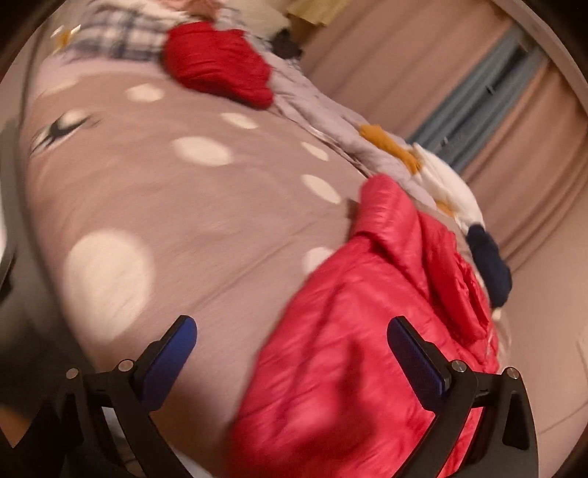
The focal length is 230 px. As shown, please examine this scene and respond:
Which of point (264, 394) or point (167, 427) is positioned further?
point (264, 394)

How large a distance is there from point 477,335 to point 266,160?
342mm

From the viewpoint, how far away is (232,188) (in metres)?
0.197

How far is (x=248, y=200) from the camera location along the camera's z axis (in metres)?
0.198

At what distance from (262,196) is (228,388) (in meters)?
0.172

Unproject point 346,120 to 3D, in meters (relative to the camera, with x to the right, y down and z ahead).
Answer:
(0.257, -0.642, 0.946)

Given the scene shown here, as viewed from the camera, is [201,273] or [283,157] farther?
[283,157]

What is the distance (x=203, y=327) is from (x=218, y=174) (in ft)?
0.484

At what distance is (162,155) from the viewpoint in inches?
6.62

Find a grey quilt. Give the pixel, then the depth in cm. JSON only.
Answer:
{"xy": [323, 110], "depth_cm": 70.2}

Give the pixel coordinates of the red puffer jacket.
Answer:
(371, 353)

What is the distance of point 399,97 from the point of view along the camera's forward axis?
3.483ft

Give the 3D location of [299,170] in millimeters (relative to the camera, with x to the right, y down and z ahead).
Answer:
(10, -123, 323)

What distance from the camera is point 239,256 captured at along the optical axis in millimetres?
153

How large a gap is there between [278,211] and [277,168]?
0.310ft

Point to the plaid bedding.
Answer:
(121, 40)

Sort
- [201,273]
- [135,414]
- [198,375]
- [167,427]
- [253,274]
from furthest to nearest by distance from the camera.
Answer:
1. [253,274]
2. [201,273]
3. [198,375]
4. [167,427]
5. [135,414]

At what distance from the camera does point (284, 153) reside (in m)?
0.336

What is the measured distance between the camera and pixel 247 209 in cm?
19.1

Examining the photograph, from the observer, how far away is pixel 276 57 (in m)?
0.696
